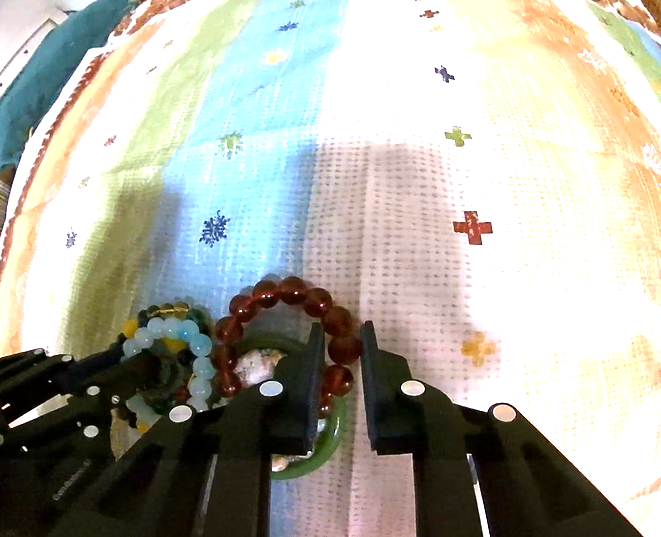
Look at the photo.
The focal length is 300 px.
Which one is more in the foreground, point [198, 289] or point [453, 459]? point [453, 459]
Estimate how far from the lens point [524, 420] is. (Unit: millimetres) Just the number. 58
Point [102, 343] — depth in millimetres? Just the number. 155
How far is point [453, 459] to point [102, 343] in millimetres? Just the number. 213
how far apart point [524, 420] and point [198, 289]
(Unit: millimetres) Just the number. 159
